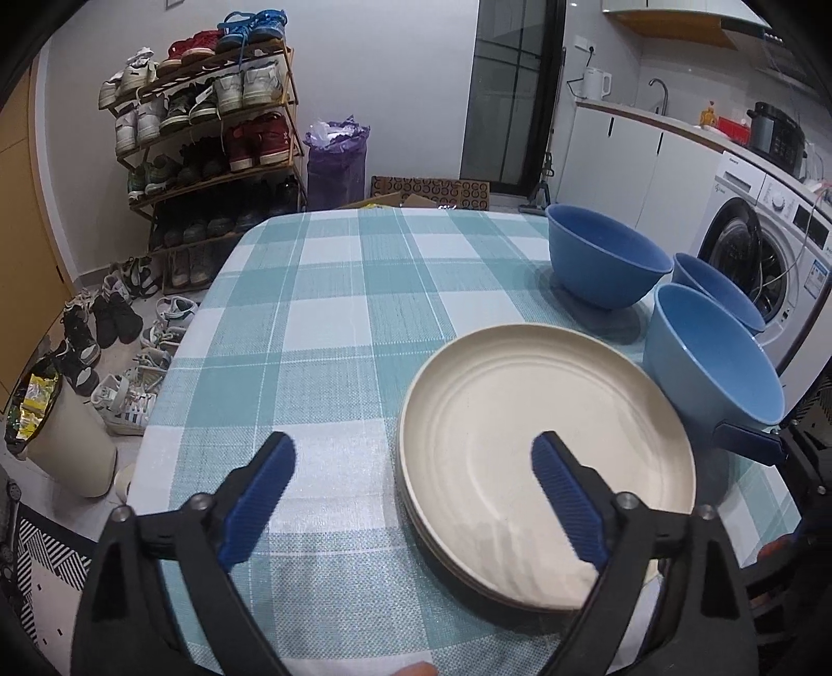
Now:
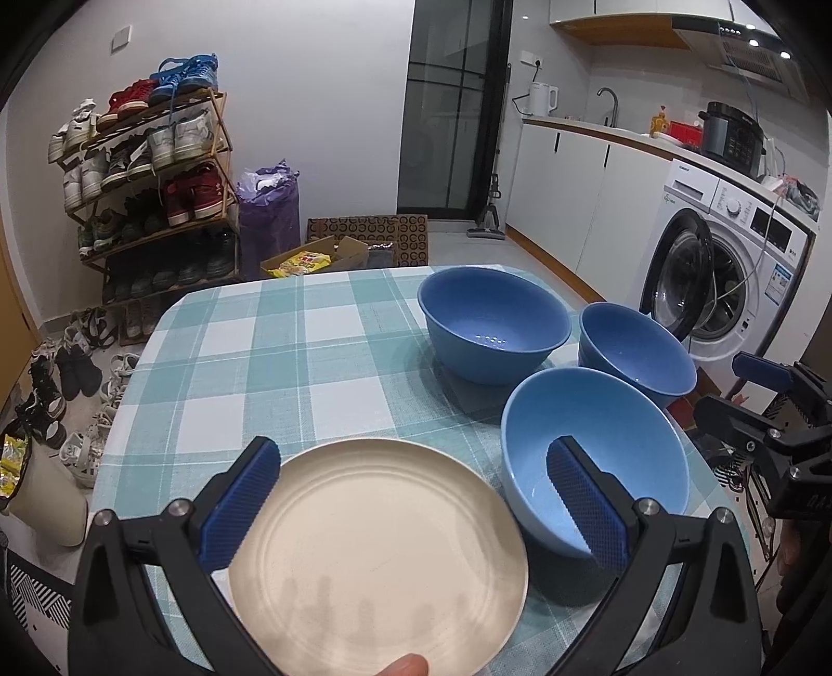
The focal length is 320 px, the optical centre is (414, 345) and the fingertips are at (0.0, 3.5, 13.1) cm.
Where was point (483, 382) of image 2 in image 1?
[599, 305]
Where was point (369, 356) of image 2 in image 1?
[490, 274]
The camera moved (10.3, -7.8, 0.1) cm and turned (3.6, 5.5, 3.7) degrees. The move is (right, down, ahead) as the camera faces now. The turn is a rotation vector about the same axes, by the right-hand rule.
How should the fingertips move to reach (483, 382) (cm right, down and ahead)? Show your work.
Same point in image 1: (599, 305)
Lens distortion: too large to triangulate
Depth ≈ 32.3 cm
Right of the camera ≈ 7.2 cm
Down from the camera ≈ 3.9 cm
Offset = (right, down, depth) − fingertips = (7.2, 3.9, 32.3) − (0.0, 3.5, 13.1) = (7.2, 0.4, 19.2) cm
Between the fingers? no
